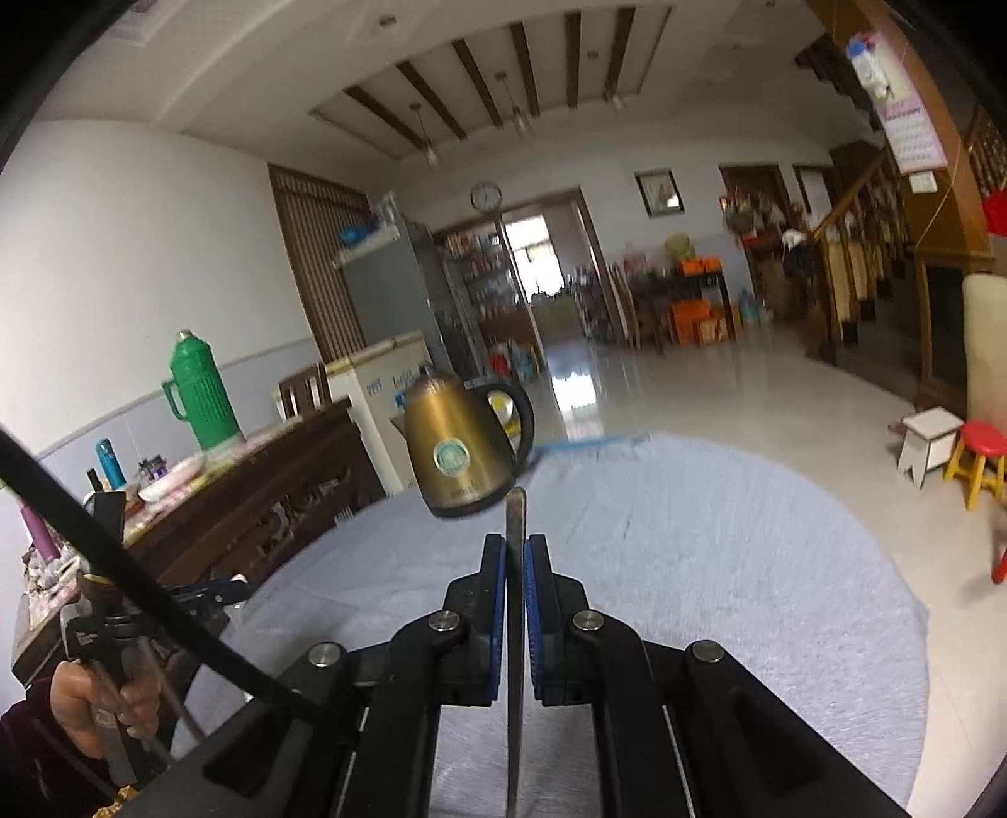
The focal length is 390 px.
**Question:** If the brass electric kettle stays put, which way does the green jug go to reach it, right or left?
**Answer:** right

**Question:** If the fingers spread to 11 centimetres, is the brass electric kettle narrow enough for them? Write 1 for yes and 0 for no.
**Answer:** 0

